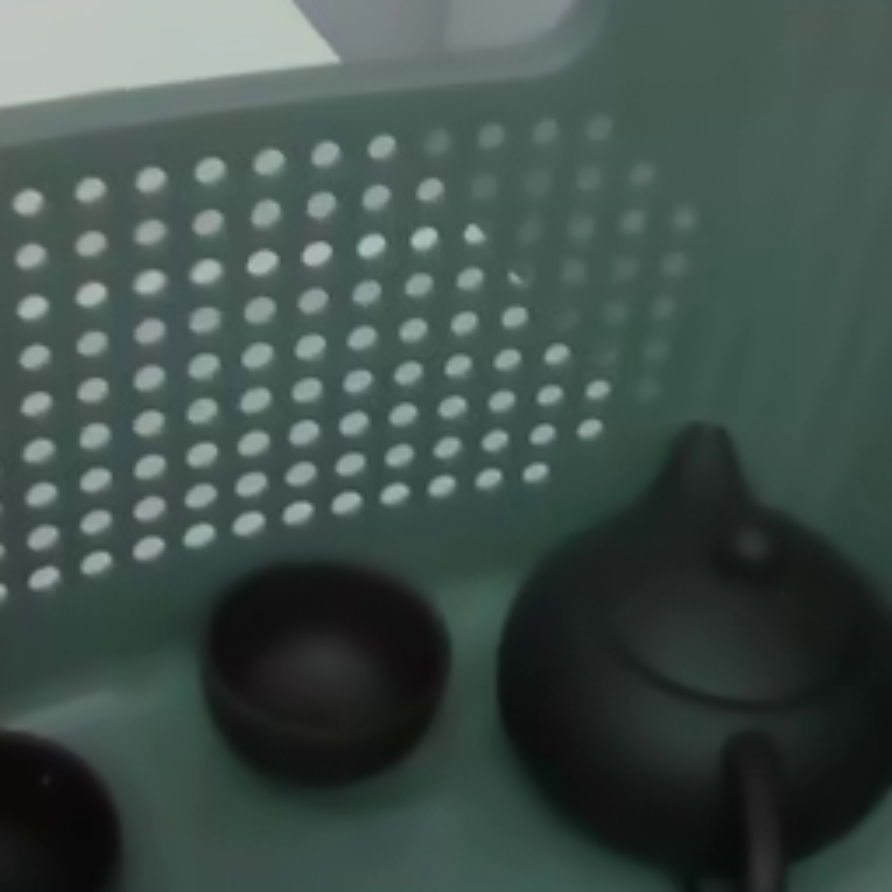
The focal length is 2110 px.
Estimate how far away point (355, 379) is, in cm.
40.8
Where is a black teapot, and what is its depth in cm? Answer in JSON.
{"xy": [701, 669], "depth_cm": 40.9}
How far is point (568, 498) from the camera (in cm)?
45.8
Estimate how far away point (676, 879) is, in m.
0.428
